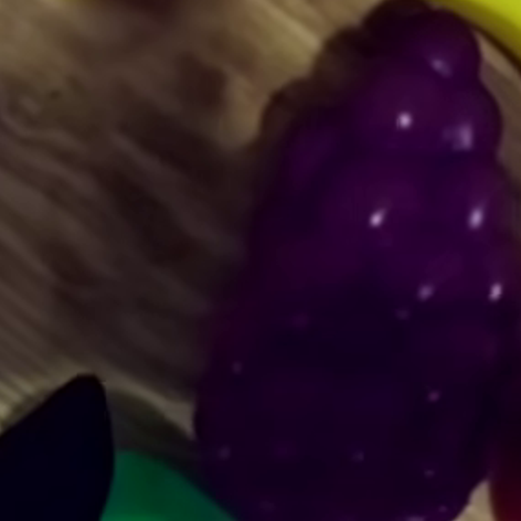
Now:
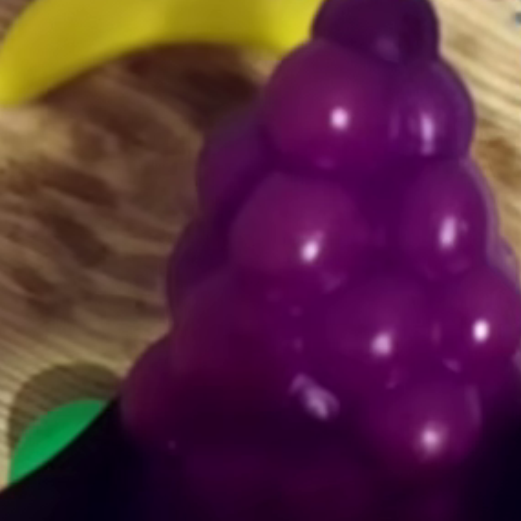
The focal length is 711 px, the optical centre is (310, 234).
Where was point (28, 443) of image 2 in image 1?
hidden
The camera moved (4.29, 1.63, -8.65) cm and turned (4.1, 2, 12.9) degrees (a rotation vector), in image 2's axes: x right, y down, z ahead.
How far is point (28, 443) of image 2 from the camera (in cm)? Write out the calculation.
Match in image 1: hidden, so can't triangulate
Depth ≈ 23.2 cm
